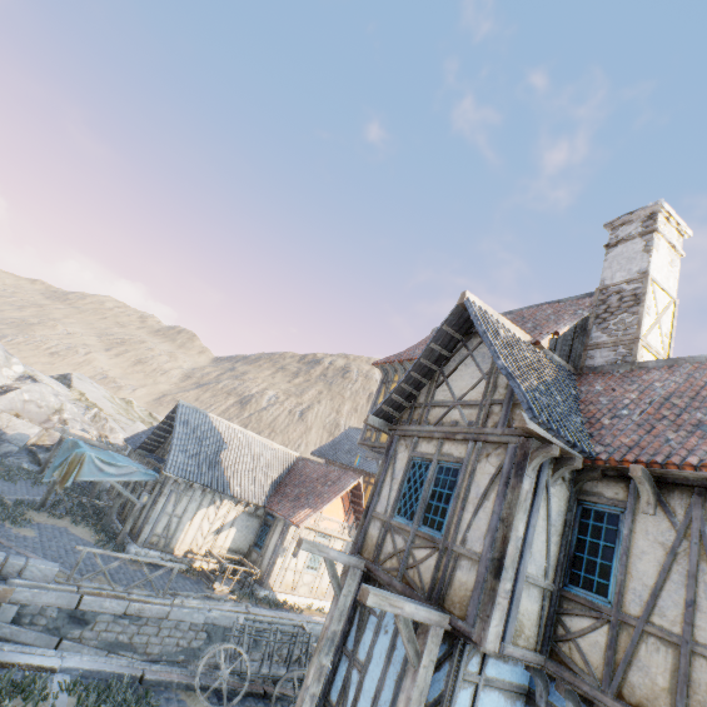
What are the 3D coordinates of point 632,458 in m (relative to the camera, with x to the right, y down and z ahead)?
(3.97, 1.51, 5.68)

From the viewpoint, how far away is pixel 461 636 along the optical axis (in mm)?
5747

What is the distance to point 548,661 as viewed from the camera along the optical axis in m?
5.64

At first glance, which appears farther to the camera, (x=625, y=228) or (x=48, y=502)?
(x=48, y=502)

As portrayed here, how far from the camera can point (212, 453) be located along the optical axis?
19038mm

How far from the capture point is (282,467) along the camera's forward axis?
72.7 ft

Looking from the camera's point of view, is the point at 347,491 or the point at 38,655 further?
the point at 347,491

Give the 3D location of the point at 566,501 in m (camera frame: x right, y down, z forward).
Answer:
(3.43, 2.39, 6.44)

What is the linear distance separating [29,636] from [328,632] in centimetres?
886

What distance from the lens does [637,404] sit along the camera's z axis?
7.28 m

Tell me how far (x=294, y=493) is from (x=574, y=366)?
1441 cm

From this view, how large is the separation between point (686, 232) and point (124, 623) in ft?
64.2

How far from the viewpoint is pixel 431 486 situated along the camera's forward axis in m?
7.76

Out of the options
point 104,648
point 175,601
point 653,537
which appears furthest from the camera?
point 175,601

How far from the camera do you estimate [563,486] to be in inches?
254

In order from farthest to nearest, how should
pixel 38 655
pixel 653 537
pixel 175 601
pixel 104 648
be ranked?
pixel 175 601
pixel 104 648
pixel 38 655
pixel 653 537

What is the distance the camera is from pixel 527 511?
19.9 ft

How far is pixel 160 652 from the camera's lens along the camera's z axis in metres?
12.7

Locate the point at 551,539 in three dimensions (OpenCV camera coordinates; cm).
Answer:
(306, 289, 616)

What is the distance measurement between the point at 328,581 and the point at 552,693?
1548 centimetres

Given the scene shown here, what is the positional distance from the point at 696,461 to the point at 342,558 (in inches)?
241

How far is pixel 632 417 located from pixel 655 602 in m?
2.93

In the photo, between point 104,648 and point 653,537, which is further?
point 104,648
